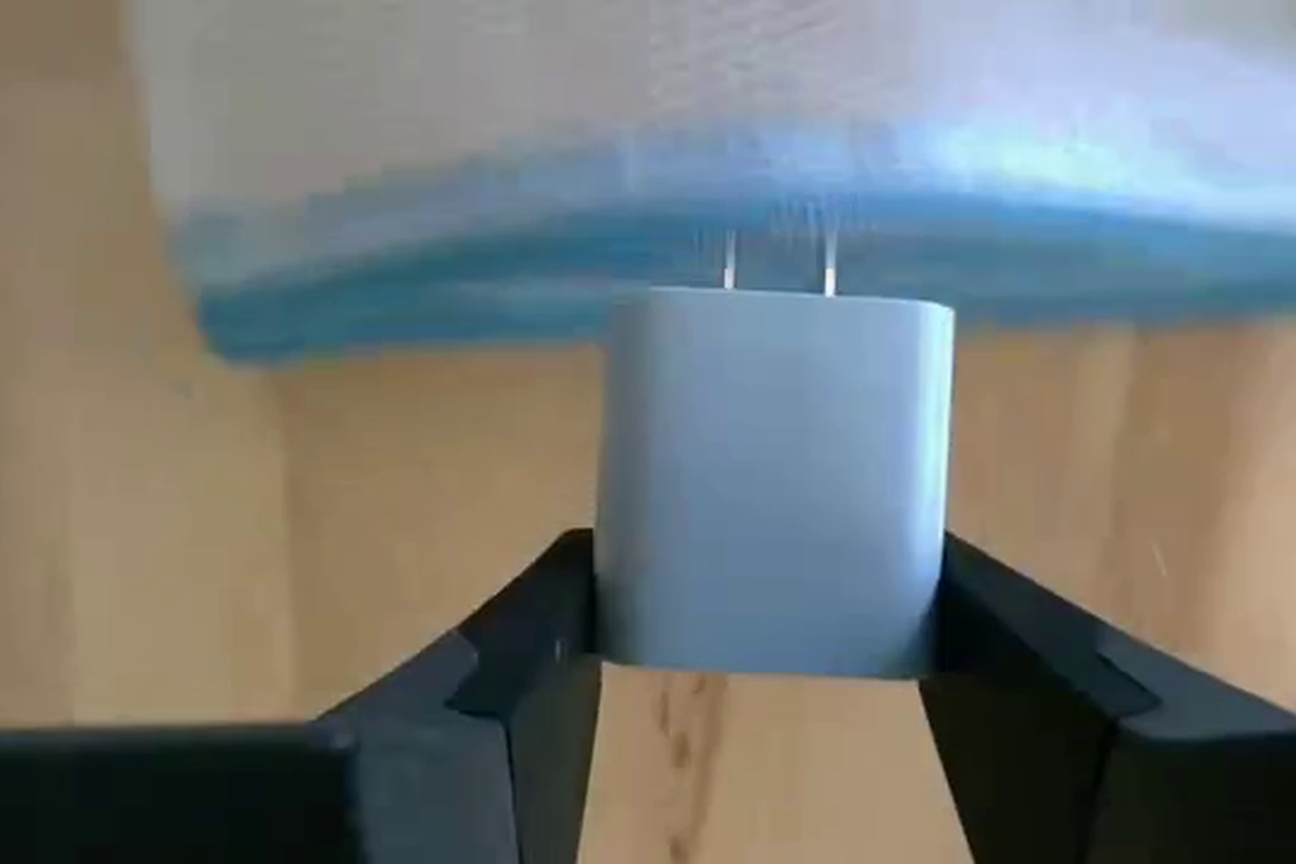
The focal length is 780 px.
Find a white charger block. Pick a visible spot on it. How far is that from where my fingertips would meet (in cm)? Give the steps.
Where the fingertips would meet: at (763, 567), depth ≈ 10.9 cm
White charger block: at (776, 423), depth ≈ 7.9 cm
Forward = object depth - fingertip depth = 7.9 - 10.9 = -3.0 cm
Right of the fingertips ≈ -0.2 cm
Down from the fingertips ≈ -2.0 cm
Straight-line distance = √(forward² + right² + down²) = √((-3.0)² + (-0.2)² + (-2.0)²) = 3.6 cm
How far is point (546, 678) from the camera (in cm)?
6.9
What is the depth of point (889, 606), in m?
0.081
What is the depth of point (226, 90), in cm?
14.4
